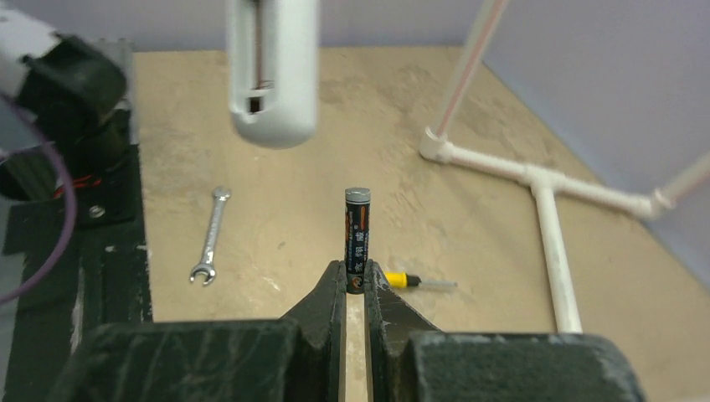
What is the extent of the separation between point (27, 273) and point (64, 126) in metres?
0.149

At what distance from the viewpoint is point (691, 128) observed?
528 millimetres

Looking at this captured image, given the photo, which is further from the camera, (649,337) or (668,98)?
(668,98)

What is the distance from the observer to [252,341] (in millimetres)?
32

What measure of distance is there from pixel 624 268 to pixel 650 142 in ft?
0.720

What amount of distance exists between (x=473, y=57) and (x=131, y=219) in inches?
17.58

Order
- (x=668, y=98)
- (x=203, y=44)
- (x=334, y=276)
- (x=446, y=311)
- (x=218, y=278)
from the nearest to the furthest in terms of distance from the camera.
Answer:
(x=334, y=276), (x=218, y=278), (x=446, y=311), (x=668, y=98), (x=203, y=44)

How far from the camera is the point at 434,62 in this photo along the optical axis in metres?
0.789

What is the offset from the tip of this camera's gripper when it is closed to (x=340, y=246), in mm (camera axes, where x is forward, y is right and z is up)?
(296, -24, -23)

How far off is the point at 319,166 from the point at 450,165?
0.695ft

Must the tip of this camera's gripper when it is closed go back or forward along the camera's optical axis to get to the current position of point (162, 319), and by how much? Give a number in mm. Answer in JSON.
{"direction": "forward", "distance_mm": 202}

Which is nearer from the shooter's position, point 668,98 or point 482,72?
point 668,98

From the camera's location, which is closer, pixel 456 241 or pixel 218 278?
pixel 218 278

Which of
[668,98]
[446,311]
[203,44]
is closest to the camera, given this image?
[446,311]

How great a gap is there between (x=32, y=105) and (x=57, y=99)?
0.028 m

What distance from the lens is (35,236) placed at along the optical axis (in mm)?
375

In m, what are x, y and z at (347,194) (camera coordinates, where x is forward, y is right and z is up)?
(0.137, -0.006, 0.004)

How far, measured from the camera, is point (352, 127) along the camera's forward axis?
59.1cm

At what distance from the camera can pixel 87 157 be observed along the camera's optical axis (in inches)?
15.85

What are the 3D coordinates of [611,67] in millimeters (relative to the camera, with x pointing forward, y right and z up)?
(613, 426, 236)

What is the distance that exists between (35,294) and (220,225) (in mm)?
179

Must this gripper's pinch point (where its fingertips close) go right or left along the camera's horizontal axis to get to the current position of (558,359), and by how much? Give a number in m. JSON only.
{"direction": "right", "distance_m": 0.019}

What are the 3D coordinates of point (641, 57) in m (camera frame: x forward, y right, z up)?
(0.569, 0.444, 0.236)

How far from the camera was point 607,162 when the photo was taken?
645mm

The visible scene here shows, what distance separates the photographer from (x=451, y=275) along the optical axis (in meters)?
0.450

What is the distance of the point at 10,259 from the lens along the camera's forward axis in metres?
0.356

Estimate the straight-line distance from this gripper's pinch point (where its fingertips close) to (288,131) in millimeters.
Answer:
66
